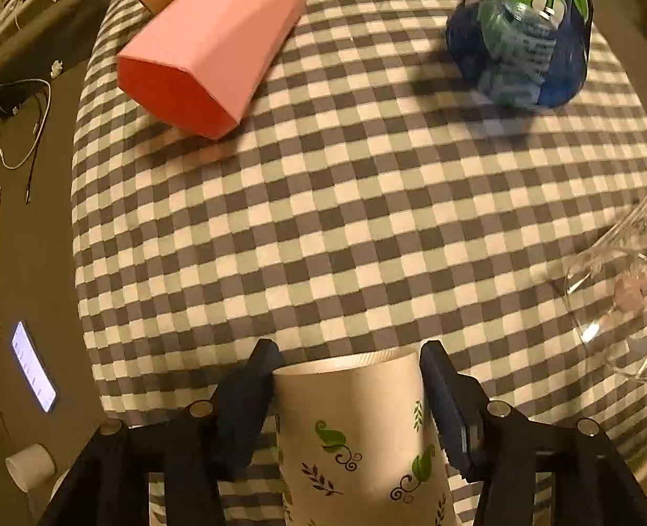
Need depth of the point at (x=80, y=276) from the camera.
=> 150 millimeters
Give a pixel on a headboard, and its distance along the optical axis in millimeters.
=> Can't see any headboard
